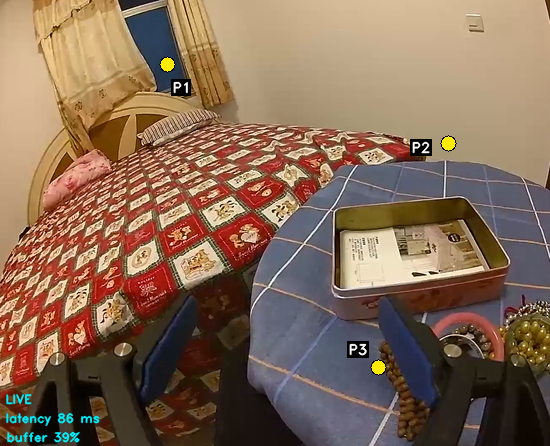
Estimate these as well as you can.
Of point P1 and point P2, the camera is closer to point P2.
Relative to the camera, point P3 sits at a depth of 0.193 m.
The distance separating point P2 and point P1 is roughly 2.306 m.
